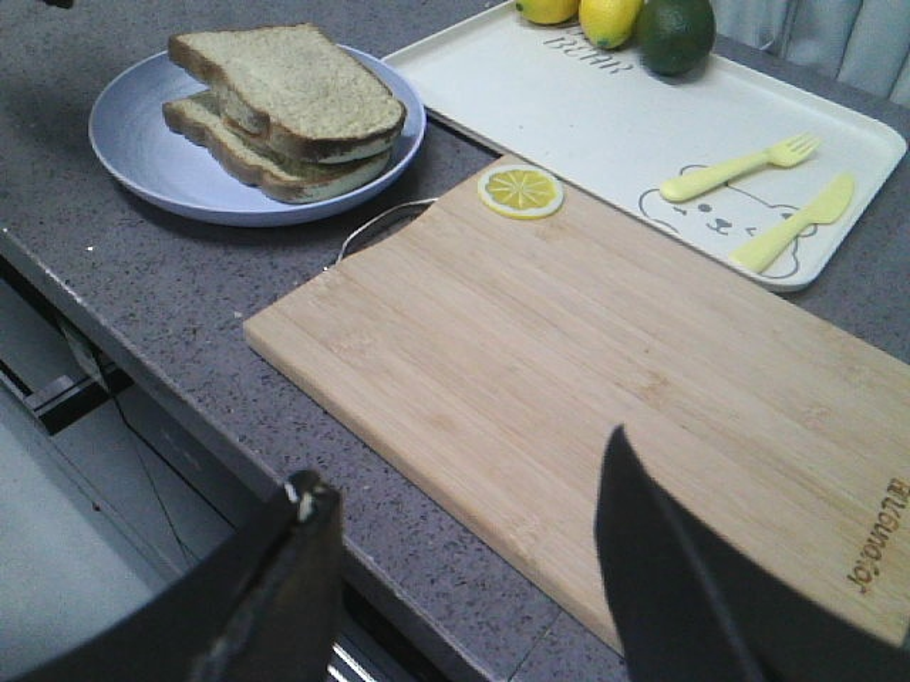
fingers to the brown-crusted bread slice near (289, 85) forward along the gripper's axis = 0.390 metres
sideways move to the brown-crusted bread slice near (289, 85) = 0.112 metres left
vertical aim offset for the brown-crusted bread slice near (289, 85), gripper frame = 0.056 metres up
